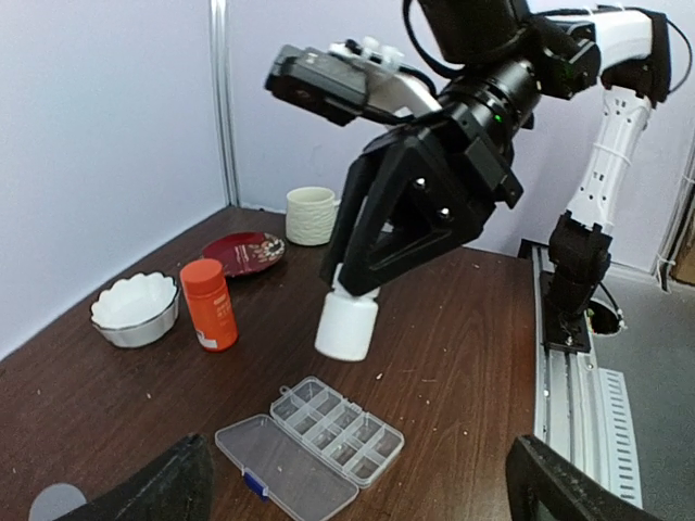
Which one is closer to the lens, point (326,66) or point (330,371), in this image?
point (326,66)
Point (330,371) from point (314,287), distance? (Unit: millimetres)
That's roughly 177 millimetres.
Compute the depth of point (479,343) in camera coordinates. (Unit: millimetres)
The depth is 453 millimetres.
Point (352,393) — depth? (Unit: millimetres)
Looks like 386 millimetres.
What's the camera depth reading for point (645,87)? (Unit: millimetres)
Approximately 314 millimetres.
